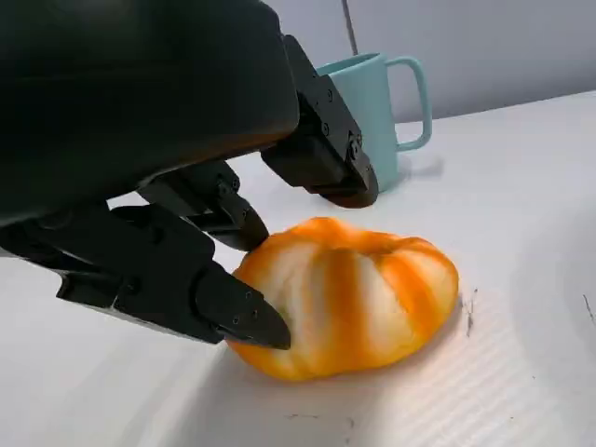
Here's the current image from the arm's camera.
- more remote of the spot at pixel (358, 432) and the spot at pixel (535, 193): The spot at pixel (535, 193)
- the spot at pixel (294, 347) camera depth: 14 cm
- 3D distance between the spot at pixel (547, 344) and the spot at pixel (382, 295): 7 cm
- straight-line distance the spot at pixel (260, 432) to the spot at pixel (535, 193): 21 cm
